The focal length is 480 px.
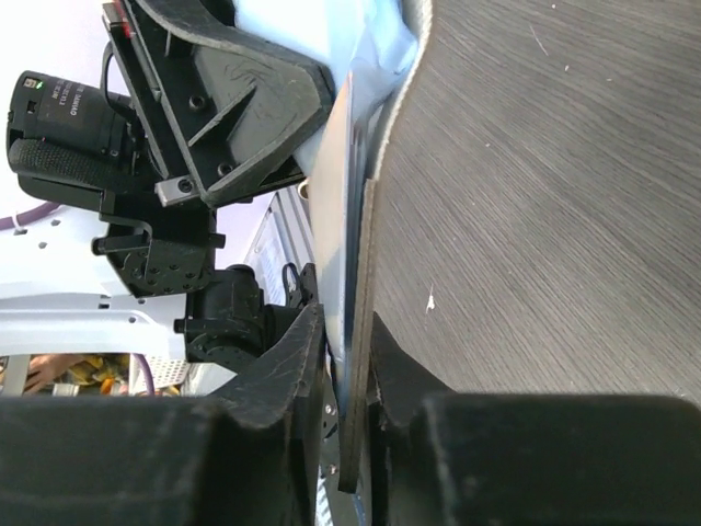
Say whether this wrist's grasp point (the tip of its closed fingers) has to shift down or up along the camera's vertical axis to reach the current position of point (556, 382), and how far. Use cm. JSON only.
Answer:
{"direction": "down", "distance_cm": 5.0}

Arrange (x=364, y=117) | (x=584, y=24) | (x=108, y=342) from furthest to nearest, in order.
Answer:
(x=108, y=342) > (x=584, y=24) > (x=364, y=117)

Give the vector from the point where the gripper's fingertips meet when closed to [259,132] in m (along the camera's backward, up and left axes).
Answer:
(-0.017, 0.063, 0.029)

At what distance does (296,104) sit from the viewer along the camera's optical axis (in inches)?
5.61

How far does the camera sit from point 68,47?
0.535 metres

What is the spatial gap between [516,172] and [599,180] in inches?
2.53

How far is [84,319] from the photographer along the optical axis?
386 millimetres

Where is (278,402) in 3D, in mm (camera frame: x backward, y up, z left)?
(-75, -22, 11)

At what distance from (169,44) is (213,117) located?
32mm

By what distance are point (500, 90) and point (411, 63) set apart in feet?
0.939

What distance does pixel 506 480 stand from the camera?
0.031m

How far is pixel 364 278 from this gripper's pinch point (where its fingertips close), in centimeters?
5.0

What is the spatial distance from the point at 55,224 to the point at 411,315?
0.883 feet

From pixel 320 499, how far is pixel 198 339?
0.624ft

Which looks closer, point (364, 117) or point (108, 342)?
point (364, 117)

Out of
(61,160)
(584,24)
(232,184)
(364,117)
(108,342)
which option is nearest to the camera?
(364,117)

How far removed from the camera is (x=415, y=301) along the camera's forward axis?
0.389 m

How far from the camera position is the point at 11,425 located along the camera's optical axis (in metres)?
0.033

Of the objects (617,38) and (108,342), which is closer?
(617,38)

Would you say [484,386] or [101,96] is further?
[484,386]

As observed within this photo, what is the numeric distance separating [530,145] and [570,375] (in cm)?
15.3

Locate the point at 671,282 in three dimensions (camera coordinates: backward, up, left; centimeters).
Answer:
(-22.3, -0.9, -15.3)

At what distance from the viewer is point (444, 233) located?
0.376 metres

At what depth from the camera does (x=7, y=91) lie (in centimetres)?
54.4

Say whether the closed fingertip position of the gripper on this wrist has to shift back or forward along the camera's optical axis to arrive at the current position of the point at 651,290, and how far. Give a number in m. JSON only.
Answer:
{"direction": "forward", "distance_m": 0.082}

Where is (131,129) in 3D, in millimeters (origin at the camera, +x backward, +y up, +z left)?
(-263, 74, 122)

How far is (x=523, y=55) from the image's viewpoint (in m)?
0.343
